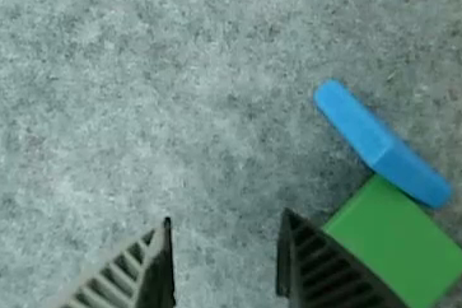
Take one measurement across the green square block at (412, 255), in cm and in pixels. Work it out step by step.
True span ≈ 3.6 cm
Edge pixels: (350, 199), (448, 288)
Apparent span = √((448 − 350)² + (288 − 199)²) = 132 px
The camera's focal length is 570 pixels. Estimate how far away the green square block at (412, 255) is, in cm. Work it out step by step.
Depth = focal length × true span ÷ apparent span = 570 × 3.6 ÷ 132 = 15.5 cm
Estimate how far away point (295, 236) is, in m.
0.12
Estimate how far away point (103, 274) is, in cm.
10.9
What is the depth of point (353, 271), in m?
0.11
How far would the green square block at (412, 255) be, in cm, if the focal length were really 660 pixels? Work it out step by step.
Depth = focal length × true span ÷ apparent span = 660 × 3.6 ÷ 132 = 18.0 cm
